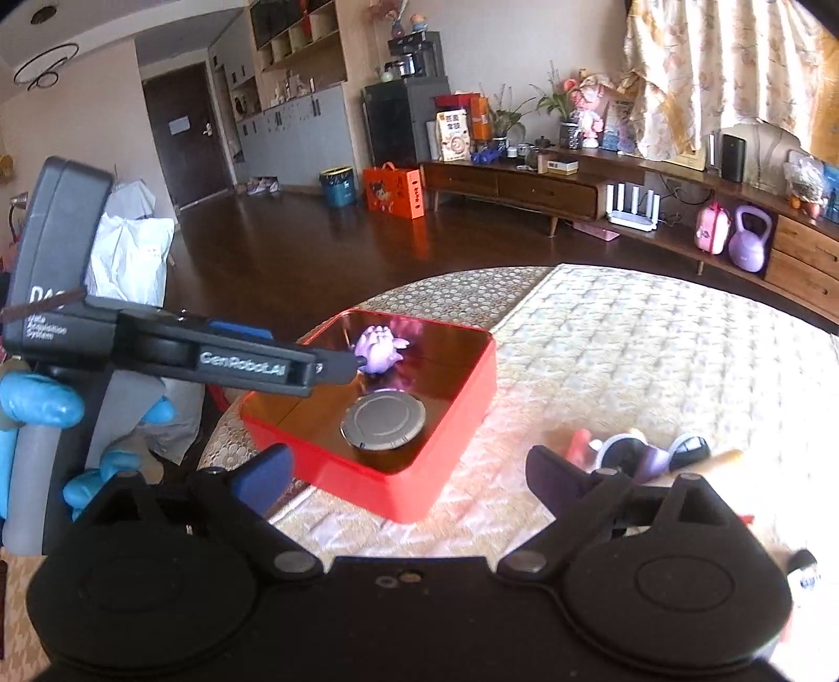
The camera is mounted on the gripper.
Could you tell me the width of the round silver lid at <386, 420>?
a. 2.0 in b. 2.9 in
b. 2.9 in
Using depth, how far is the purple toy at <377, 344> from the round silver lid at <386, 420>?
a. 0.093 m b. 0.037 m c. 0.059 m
a. 0.093 m
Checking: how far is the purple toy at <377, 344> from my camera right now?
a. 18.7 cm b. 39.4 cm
b. 39.4 cm
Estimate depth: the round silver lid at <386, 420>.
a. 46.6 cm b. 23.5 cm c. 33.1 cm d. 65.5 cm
c. 33.1 cm
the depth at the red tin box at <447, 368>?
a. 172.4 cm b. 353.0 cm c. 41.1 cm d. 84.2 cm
c. 41.1 cm
